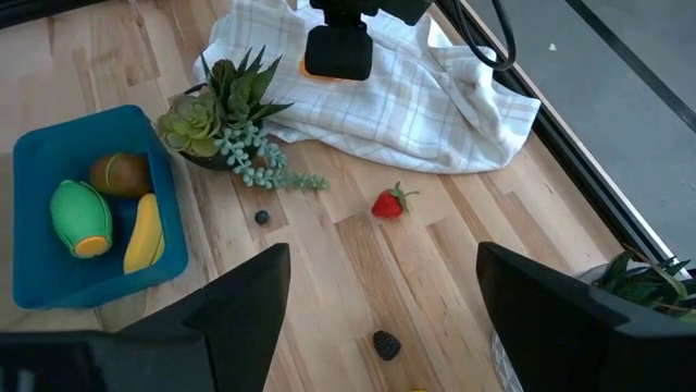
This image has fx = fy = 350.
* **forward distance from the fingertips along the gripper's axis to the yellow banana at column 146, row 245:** 213 millimeters
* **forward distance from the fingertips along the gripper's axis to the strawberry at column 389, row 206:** 253 millimeters
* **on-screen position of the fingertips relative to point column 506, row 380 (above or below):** above
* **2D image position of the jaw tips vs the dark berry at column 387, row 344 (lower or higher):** higher
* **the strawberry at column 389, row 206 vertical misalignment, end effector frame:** down by 84 millimeters
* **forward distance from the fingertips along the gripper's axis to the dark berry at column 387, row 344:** 164 millimeters
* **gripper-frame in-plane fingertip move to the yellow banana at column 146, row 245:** left by 219 millimeters, down by 110 millimeters
